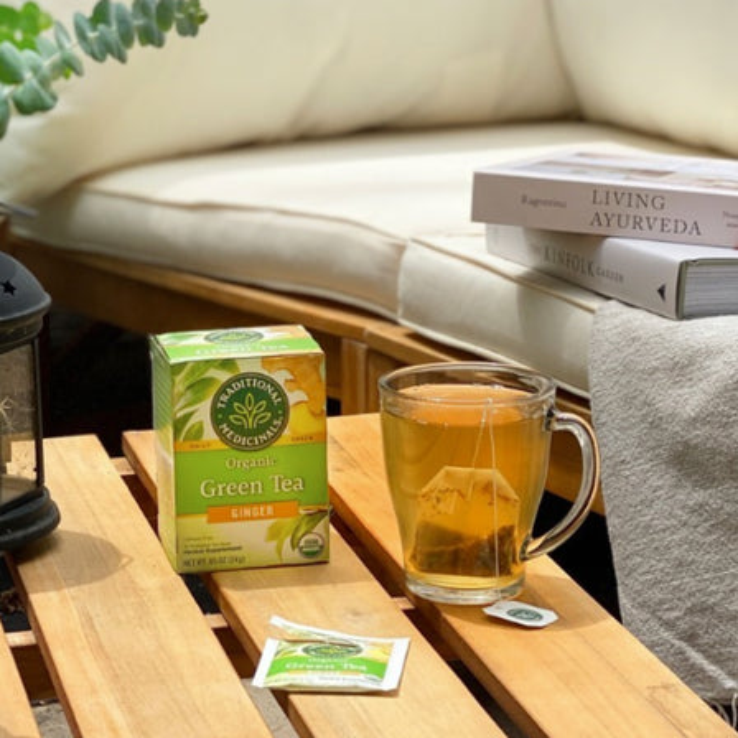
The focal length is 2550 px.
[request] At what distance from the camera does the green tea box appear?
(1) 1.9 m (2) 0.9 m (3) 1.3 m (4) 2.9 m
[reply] 3
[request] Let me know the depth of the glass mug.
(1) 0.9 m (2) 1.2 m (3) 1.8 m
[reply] 2
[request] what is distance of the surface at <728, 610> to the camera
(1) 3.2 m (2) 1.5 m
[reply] 2
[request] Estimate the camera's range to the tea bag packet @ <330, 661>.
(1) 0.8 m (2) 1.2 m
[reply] 2
